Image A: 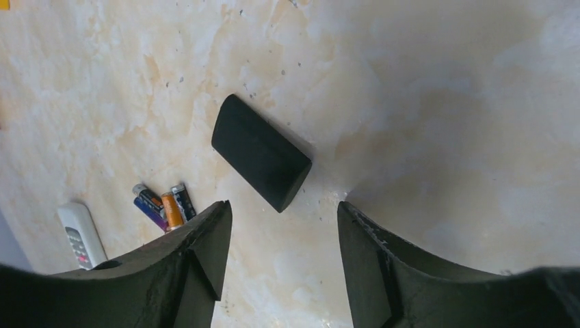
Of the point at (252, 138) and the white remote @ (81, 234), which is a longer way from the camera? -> The farther one is the white remote @ (81, 234).
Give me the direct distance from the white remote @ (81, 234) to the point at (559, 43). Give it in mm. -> Around 426 mm, point to point.
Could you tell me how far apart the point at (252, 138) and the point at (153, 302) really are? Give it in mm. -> roughly 109 mm
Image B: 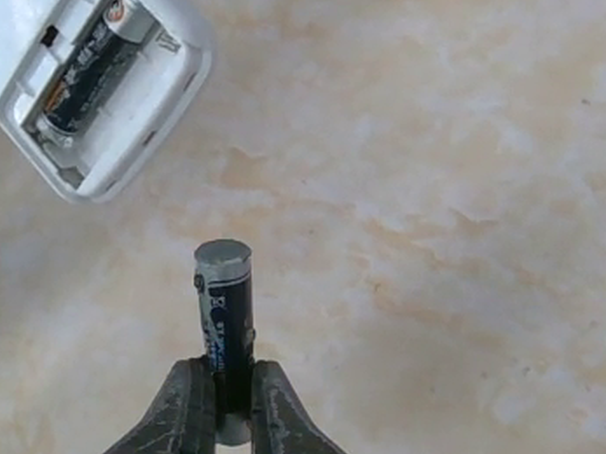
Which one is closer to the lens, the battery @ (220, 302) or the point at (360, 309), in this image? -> The battery @ (220, 302) is closer.
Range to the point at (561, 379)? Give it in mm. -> It's about 359 mm away.
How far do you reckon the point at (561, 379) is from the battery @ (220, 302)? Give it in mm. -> ~272 mm
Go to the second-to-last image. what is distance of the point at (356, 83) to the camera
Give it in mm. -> The camera is 129 mm from the point at (356, 83).
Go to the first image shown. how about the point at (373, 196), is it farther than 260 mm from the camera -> no
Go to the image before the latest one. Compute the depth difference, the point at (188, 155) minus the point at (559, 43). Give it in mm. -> Close to 119 mm.
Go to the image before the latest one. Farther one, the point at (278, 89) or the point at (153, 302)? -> The point at (278, 89) is further.
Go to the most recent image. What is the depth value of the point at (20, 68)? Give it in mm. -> Close to 173 mm.
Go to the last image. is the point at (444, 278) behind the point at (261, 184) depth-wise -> no
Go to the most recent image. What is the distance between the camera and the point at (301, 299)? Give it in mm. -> Approximately 423 mm.
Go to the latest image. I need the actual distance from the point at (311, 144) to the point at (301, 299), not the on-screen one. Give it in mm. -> My estimate is 104 mm.
